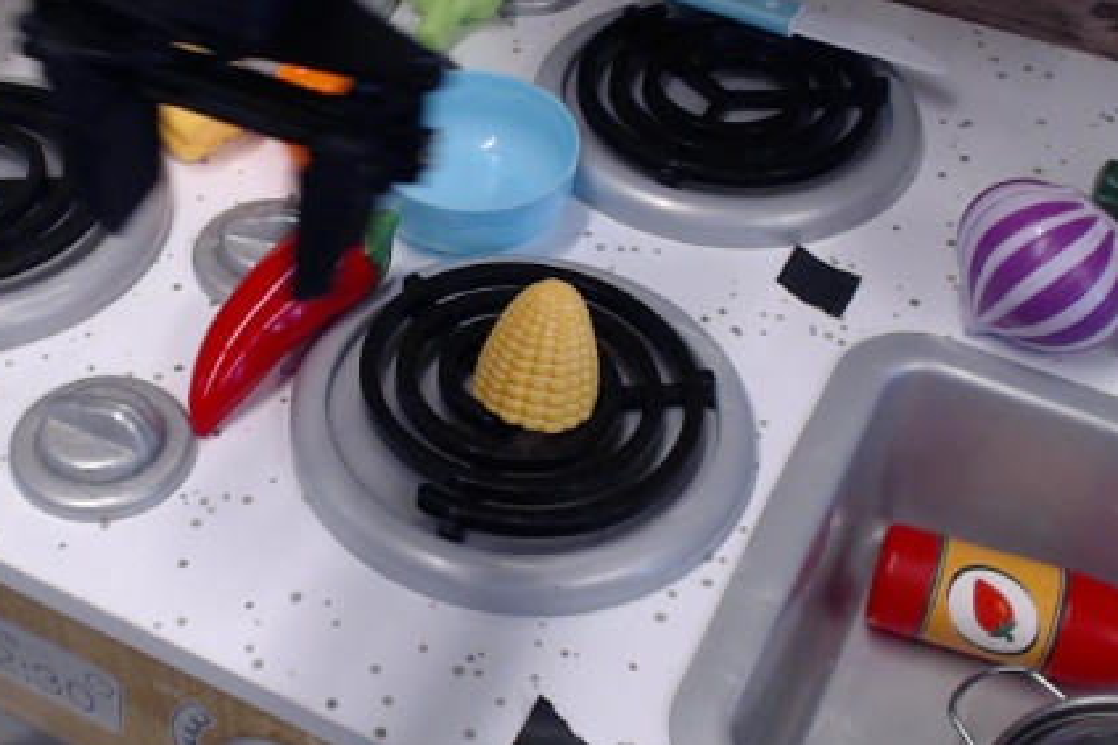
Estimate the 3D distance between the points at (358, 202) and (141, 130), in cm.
6.9
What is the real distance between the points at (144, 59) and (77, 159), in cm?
3.1
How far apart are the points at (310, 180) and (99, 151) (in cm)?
5.5
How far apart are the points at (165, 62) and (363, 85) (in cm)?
4.7
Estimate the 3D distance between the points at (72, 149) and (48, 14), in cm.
3.1
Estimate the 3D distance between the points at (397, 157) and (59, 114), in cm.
8.0
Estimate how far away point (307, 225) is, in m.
0.358
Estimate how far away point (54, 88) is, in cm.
36.2
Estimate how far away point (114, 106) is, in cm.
37.1
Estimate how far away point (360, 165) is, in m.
0.342
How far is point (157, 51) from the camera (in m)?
0.362
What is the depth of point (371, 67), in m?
0.332
